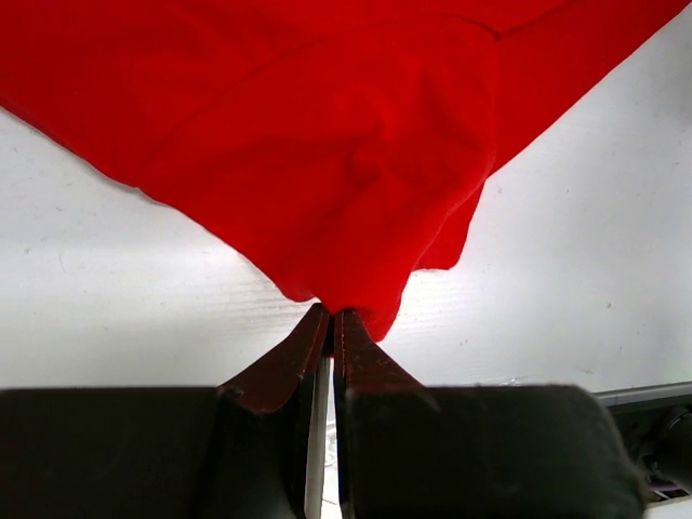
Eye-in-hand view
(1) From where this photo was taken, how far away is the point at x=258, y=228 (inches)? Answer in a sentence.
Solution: The point at x=258, y=228 is at a depth of 8.7 inches.
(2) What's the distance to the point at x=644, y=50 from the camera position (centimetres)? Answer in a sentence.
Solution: In camera coordinates, the point at x=644, y=50 has a depth of 26.4 centimetres.
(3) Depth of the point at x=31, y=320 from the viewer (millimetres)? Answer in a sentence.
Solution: In this image, the depth of the point at x=31, y=320 is roughly 204 millimetres.
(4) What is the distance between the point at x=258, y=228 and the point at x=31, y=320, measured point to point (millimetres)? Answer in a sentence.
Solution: The segment joining the point at x=258, y=228 and the point at x=31, y=320 has a length of 118 millimetres.
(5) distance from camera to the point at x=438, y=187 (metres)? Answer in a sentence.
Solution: From the viewpoint of this photo, the point at x=438, y=187 is 0.226 metres away.
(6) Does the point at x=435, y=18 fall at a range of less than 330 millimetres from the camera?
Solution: yes
